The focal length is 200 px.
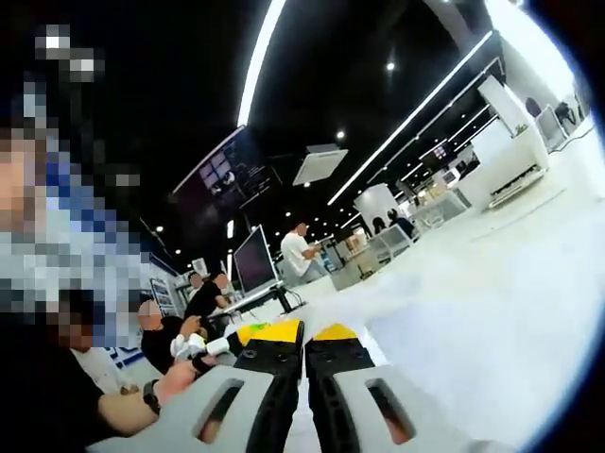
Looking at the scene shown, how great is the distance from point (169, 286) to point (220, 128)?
3497 mm

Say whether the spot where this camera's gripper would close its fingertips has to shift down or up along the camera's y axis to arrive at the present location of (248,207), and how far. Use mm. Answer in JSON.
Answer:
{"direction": "up", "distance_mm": 158}

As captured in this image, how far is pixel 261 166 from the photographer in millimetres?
816

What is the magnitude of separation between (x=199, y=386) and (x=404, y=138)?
5403 mm

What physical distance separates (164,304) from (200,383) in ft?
13.324

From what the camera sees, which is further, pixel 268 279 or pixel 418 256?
pixel 268 279

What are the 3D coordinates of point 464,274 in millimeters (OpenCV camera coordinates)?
(273, 75, 249)

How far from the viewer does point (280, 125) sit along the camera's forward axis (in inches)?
100.48

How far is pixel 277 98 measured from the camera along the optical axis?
208.9cm

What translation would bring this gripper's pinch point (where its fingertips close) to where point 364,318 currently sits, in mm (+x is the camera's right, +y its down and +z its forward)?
(115, 127, 239)

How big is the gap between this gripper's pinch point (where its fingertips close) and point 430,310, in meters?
0.205

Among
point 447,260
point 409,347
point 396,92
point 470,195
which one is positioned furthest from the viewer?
point 396,92

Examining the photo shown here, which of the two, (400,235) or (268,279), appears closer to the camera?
(268,279)

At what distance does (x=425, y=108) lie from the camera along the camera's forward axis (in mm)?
3247

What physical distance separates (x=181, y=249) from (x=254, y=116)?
370.5 centimetres

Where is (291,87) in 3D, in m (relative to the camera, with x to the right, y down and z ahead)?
(-0.138, -1.748, 1.983)

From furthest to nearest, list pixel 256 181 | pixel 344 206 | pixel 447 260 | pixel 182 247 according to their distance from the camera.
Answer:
pixel 344 206 > pixel 182 247 > pixel 256 181 > pixel 447 260

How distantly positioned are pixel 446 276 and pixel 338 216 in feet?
16.686

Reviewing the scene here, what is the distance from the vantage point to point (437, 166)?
246.9 centimetres

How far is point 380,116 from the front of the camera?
10.207 ft

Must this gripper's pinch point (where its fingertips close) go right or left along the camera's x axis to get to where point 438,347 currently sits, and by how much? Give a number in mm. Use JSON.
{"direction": "right", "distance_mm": 123}

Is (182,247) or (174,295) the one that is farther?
(182,247)

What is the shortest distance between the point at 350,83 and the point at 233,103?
160.3cm

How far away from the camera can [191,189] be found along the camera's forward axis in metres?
0.896

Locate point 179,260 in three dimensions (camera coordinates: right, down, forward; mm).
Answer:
(-3163, 797, 4354)

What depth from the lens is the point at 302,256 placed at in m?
2.362

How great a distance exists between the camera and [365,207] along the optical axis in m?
5.714
